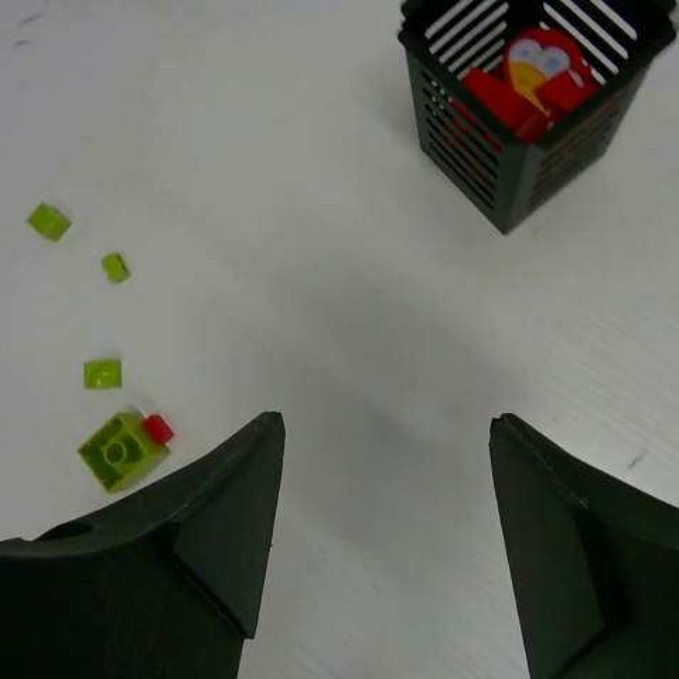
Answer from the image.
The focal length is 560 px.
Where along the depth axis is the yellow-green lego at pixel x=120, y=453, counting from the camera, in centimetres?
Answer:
approx. 30.7 centimetres
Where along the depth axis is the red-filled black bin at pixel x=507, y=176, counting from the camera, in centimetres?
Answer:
approx. 24.5 centimetres
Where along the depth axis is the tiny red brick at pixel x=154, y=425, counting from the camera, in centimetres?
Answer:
approx. 31.6 centimetres
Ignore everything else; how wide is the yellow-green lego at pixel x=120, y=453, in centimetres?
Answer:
approx. 3.5 centimetres
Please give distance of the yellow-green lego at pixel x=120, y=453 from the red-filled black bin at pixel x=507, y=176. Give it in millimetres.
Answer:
approx. 250 millimetres
